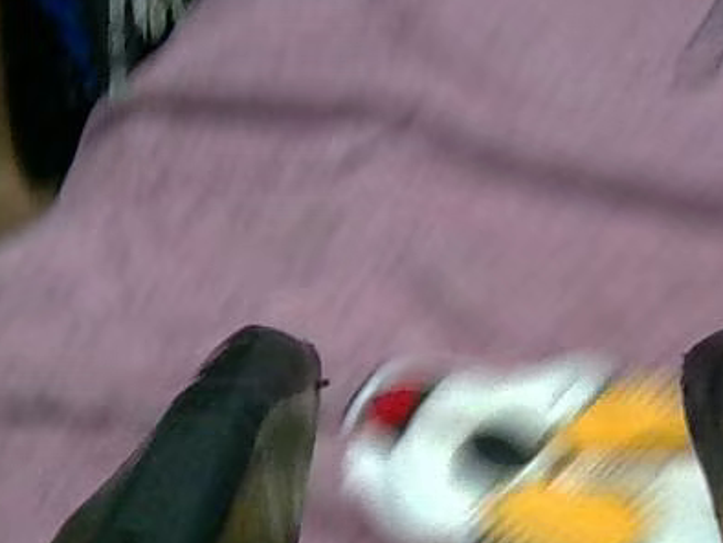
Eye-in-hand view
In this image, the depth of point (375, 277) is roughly 23.3 cm.
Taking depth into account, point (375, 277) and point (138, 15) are 86.9 cm apart.
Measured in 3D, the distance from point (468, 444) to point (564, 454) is 2.3 cm.
